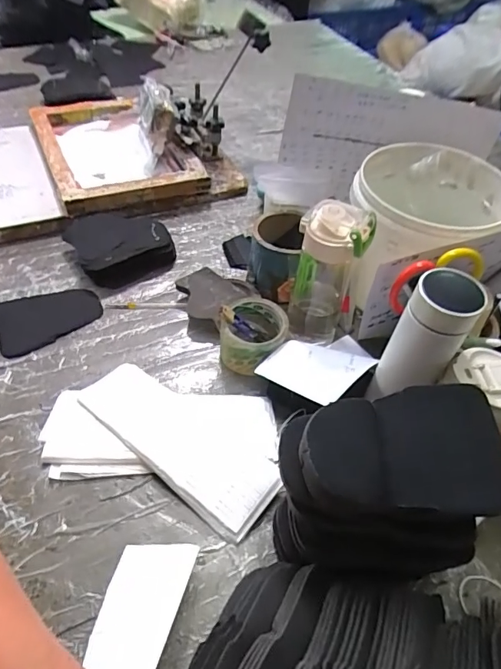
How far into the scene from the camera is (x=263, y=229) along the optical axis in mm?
715

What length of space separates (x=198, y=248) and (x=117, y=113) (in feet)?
1.346

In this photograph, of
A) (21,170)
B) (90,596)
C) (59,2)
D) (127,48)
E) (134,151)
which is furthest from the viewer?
(127,48)

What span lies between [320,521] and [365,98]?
1.942 feet

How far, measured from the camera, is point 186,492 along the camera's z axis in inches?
19.90

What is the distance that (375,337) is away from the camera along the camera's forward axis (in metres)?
0.686

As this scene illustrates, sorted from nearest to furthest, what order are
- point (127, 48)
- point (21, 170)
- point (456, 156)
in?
point (456, 156) < point (21, 170) < point (127, 48)

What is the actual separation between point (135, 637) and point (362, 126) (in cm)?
72.2

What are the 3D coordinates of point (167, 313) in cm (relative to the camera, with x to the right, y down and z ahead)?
(-12.7, -3.2, 69.8)

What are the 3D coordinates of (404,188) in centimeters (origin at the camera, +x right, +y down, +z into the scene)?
(23.7, -22.5, 70.5)

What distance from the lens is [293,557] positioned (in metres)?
0.457

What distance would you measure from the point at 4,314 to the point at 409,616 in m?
0.624

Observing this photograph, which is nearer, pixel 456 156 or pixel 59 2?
pixel 456 156

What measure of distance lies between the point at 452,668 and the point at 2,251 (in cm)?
78.9

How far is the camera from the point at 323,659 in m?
0.366

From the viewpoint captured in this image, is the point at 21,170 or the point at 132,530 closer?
the point at 132,530

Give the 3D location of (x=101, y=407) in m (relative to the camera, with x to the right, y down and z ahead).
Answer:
(-0.183, 0.089, 0.563)

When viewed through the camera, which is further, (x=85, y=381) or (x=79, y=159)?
(x=79, y=159)

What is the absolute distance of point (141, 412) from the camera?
0.564 m

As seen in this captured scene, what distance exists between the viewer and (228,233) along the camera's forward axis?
83.8 cm

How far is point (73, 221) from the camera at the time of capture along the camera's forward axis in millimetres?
775

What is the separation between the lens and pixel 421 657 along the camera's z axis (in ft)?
1.183

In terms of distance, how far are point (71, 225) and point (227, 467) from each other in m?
0.503
